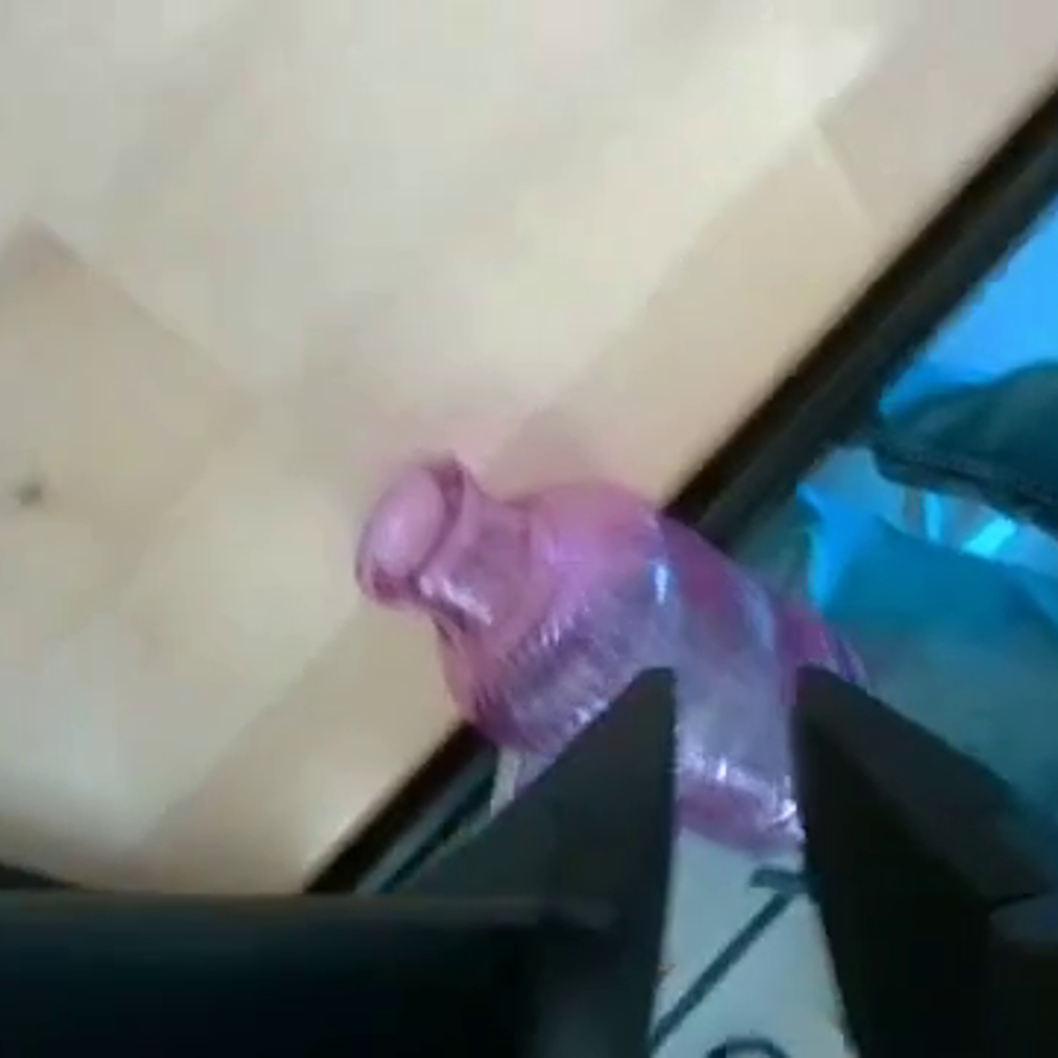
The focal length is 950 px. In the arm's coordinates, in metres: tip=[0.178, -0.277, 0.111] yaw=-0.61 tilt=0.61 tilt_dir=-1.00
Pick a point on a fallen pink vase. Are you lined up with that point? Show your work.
Fallen pink vase: at (571, 639)
Where the gripper would land if it went straight down: (382, 376)
Gap right in the picture ~ 0.015 m
Gap up in the picture ~ -0.043 m
Picture right, in the arm's axes = (cos(yaw), sin(yaw)) = (cos(-0.61), sin(-0.61)) = (0.820, -0.573)
Picture up, in the arm's axes = (-sin(yaw), cos(yaw)) = (0.573, 0.820)
Move = gap right * picture right + gap up * picture up = 0.015 * (0.820, -0.573) + (-0.043) * (0.573, 0.820) = (-0.012, -0.044) m
Target = tip + move = (0.178, -0.277) + (-0.012, -0.044) = (0.166, -0.321) m
Length of the move = sqrt((-0.012)**2 + (-0.044)**2) = 0.046 m
Lined up (within 0.02 m)? 0.046 >= 0.02, so no
